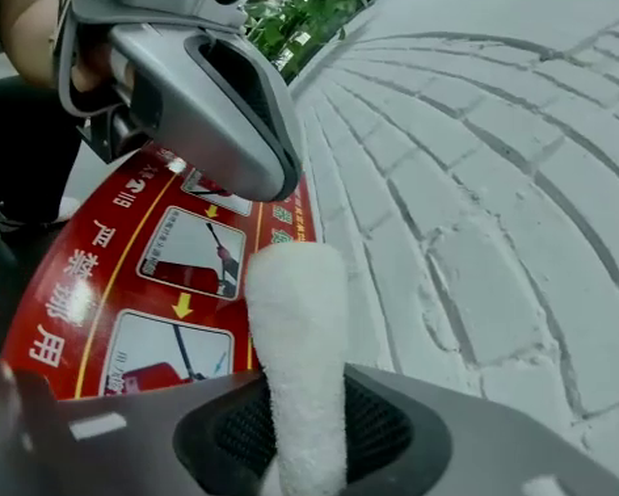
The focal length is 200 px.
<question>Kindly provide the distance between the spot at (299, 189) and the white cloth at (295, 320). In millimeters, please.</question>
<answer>~215 mm</answer>
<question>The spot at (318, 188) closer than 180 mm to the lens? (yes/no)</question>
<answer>no</answer>
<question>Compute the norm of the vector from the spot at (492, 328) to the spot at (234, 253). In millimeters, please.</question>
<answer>~196 mm</answer>
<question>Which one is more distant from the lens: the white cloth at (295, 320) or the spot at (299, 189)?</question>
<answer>the spot at (299, 189)</answer>
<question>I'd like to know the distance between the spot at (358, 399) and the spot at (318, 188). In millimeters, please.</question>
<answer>~378 mm</answer>
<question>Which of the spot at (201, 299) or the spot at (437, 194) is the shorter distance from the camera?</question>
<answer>the spot at (201, 299)</answer>
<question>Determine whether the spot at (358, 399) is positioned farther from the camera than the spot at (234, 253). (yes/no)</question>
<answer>no</answer>
